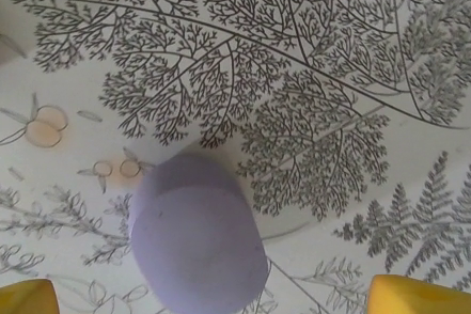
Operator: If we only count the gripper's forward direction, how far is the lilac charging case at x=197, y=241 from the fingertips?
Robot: Approximately 0.033 m.
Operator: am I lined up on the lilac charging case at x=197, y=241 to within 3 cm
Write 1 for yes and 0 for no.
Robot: 1
